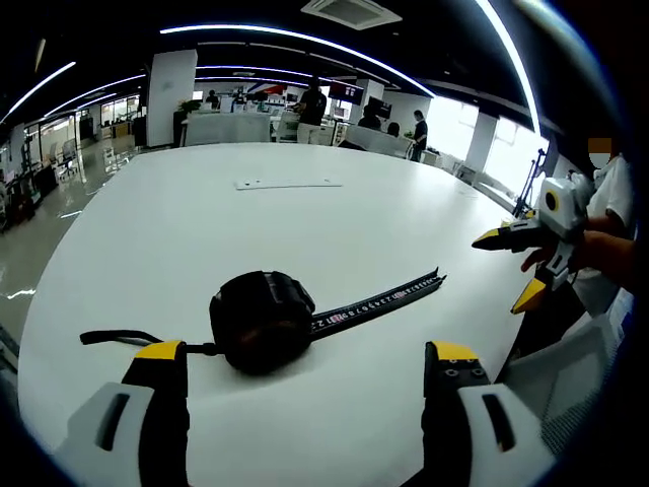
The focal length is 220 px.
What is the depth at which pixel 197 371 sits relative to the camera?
151 millimetres

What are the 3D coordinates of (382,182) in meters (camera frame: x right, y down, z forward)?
(0.239, -0.218, 0.714)

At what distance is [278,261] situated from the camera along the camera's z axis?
300 mm

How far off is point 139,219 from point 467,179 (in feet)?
17.694

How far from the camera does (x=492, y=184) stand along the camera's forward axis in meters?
3.454

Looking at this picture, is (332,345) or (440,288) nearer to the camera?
(332,345)

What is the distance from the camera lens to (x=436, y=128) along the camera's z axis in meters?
4.456

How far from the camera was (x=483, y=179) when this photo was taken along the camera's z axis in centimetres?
362.2

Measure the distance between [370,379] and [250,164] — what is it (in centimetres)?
66.3

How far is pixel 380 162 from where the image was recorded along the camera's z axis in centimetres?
101.5

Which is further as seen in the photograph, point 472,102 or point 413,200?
point 472,102

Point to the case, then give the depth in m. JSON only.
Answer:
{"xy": [262, 320], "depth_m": 0.138}

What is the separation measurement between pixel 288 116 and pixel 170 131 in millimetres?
3169

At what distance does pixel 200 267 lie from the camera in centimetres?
26.0

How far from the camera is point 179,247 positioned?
28.3 cm

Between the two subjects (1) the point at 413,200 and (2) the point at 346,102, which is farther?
(2) the point at 346,102

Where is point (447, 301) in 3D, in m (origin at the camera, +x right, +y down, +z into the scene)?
(0.207, 0.092, 0.279)

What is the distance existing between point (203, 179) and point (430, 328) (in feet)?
1.975
